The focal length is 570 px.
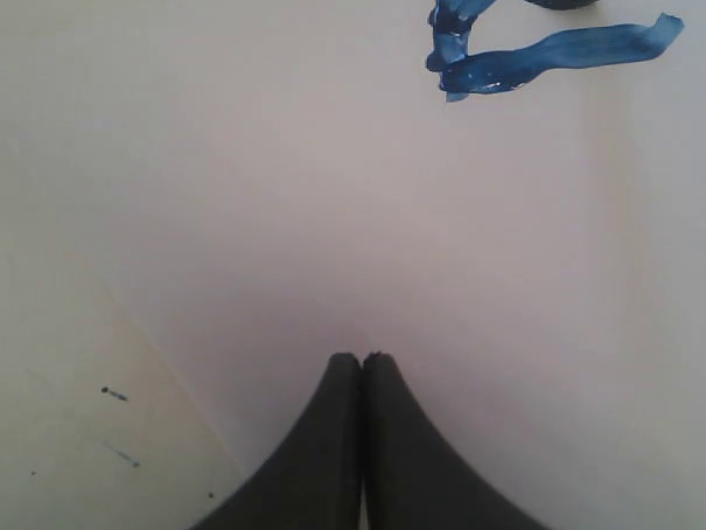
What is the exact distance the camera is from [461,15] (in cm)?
20.0

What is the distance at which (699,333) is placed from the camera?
155 mm

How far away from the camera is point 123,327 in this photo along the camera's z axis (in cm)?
13.3

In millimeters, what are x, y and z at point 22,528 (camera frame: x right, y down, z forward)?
(-62, 50, 111)

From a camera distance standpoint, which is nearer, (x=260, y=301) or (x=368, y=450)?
(x=368, y=450)

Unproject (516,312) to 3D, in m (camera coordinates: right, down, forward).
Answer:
(0.042, 0.012, 0.149)

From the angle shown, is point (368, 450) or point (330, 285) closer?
point (368, 450)

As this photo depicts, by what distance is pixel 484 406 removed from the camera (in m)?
0.14

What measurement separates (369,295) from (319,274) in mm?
14

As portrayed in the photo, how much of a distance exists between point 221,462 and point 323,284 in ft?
0.16

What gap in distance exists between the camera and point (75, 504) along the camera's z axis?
115 mm

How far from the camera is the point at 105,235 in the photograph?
142mm

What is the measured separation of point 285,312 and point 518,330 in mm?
59

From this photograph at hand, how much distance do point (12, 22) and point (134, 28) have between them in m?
0.03

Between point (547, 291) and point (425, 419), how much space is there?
3.02 inches

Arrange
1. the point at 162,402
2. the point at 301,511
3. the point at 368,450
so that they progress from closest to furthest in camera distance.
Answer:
the point at 301,511, the point at 368,450, the point at 162,402

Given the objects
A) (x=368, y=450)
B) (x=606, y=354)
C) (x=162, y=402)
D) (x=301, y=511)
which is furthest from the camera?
(x=606, y=354)

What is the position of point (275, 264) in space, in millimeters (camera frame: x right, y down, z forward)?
(-20, 0, 147)

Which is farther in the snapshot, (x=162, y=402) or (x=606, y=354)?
(x=606, y=354)

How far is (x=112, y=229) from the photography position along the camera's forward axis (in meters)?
0.14

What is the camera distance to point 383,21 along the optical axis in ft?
0.63

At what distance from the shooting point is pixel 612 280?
159 mm

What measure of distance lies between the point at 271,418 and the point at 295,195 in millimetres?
60
